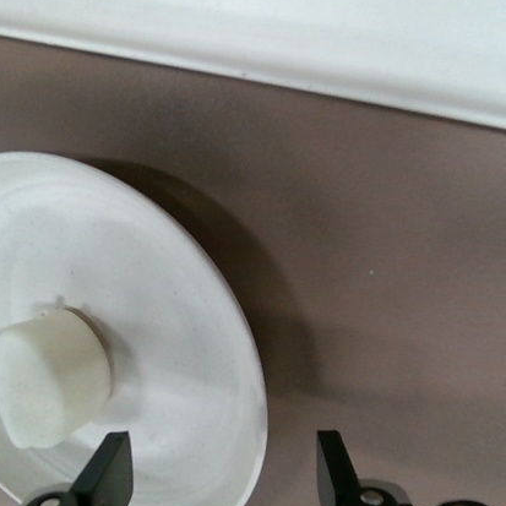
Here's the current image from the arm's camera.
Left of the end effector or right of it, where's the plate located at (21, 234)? Left.
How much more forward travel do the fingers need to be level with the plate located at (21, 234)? About 7.3 cm.
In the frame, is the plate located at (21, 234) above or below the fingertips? Above.
